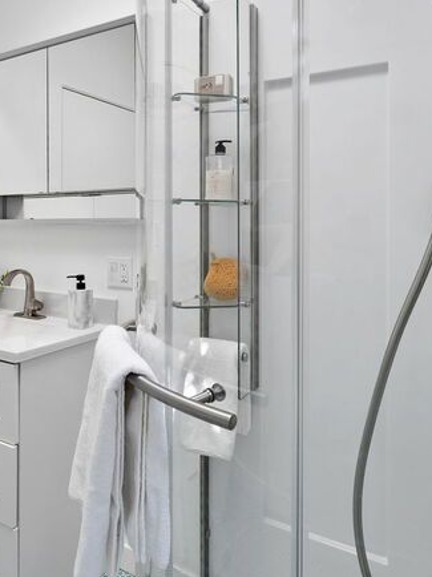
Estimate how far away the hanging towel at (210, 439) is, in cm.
83.1
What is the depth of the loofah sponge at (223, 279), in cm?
80.2
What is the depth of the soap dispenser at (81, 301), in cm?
174.5
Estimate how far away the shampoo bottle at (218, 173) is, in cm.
80.0
